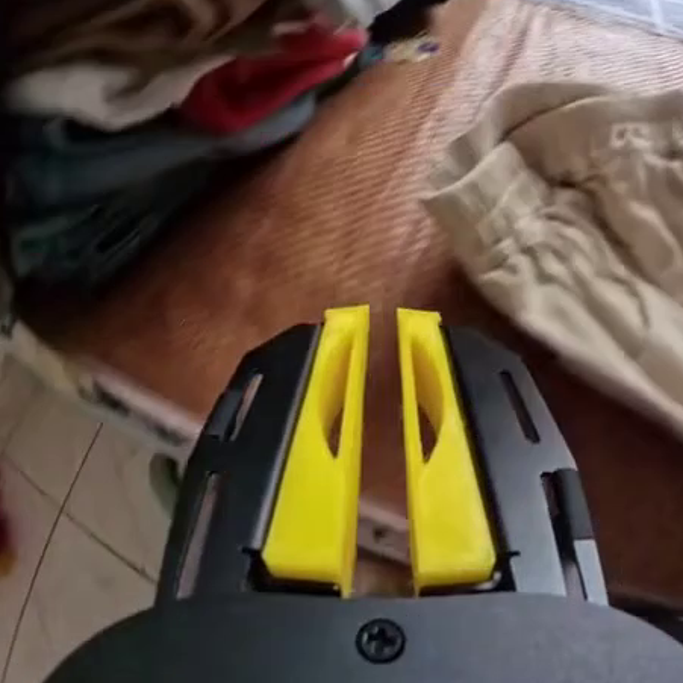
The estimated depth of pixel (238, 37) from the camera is 0.421 meters.
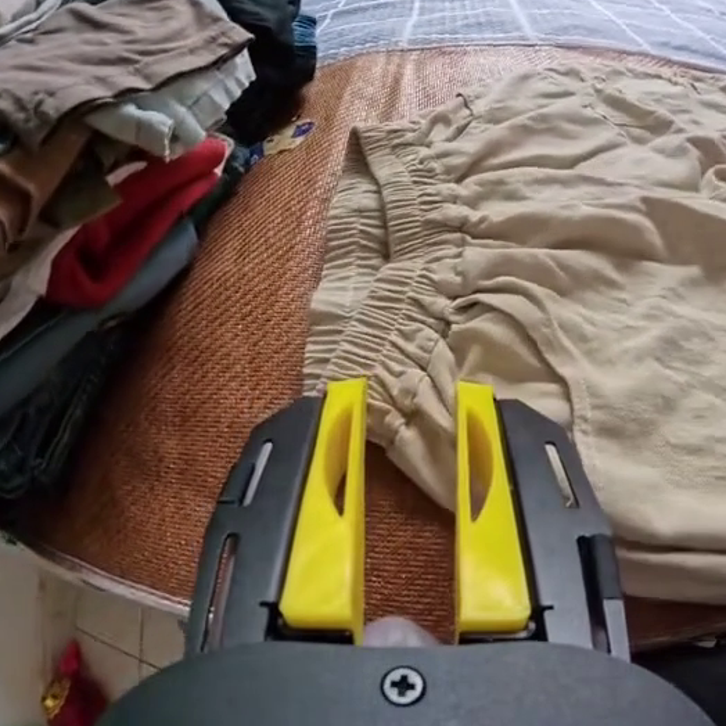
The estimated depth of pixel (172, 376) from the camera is 0.519 meters.
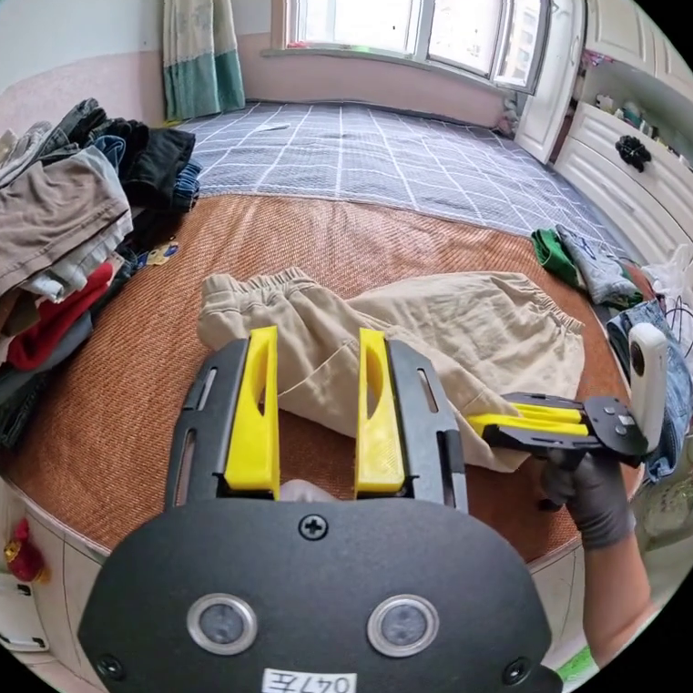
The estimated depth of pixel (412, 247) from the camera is 0.894 meters.
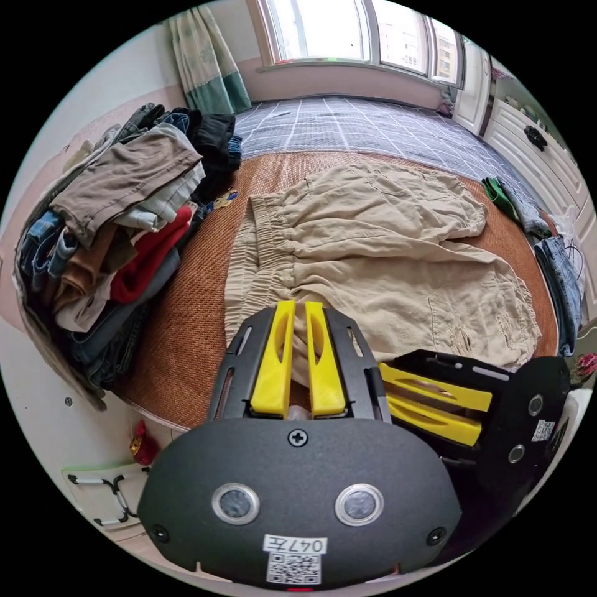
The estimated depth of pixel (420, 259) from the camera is 0.428 meters.
